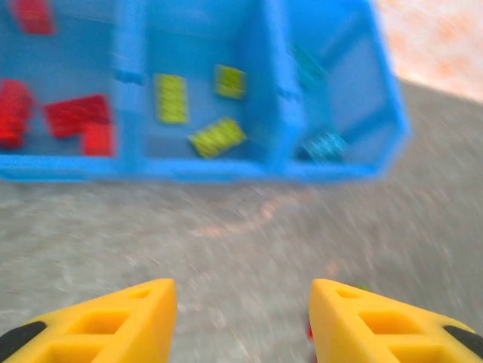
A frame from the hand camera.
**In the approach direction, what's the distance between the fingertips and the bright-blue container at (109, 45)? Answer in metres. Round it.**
0.34 m

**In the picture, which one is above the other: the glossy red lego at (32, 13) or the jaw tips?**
The glossy red lego at (32, 13)

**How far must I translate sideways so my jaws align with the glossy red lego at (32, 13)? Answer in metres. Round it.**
Left by 0.24 m

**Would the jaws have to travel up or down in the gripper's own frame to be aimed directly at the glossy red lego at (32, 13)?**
Up

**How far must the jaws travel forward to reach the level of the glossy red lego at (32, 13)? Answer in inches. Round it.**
12 in

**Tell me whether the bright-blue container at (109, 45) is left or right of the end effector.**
Left

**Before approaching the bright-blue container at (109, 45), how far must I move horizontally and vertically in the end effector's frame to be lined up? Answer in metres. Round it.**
Left by 0.17 m, up by 0.06 m

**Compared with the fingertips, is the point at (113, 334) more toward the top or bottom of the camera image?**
Bottom

